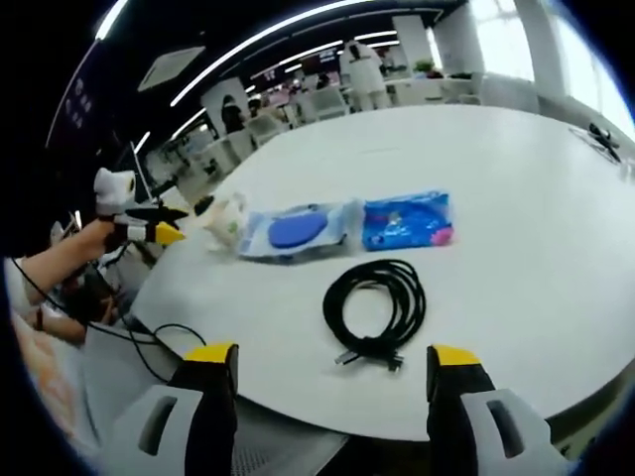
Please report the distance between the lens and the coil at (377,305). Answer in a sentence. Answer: It's 0.22 metres away.
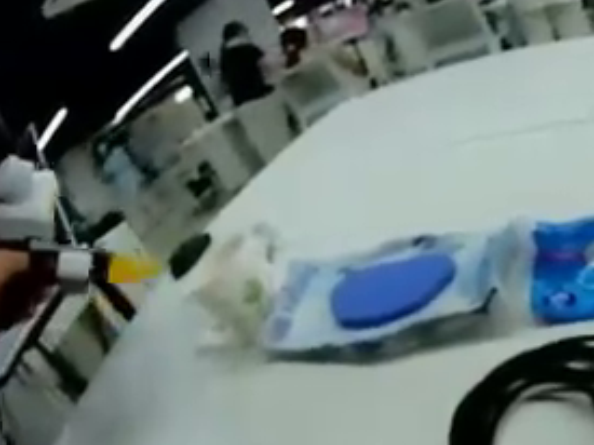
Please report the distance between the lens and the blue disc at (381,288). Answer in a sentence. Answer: It's 0.35 metres away.
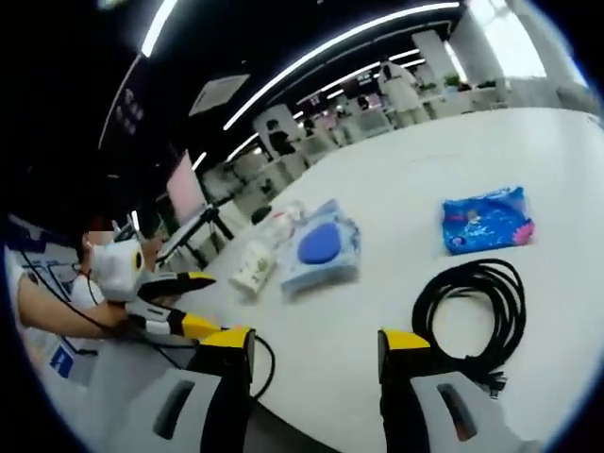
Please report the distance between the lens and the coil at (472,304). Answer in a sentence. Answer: It's 0.13 metres away.
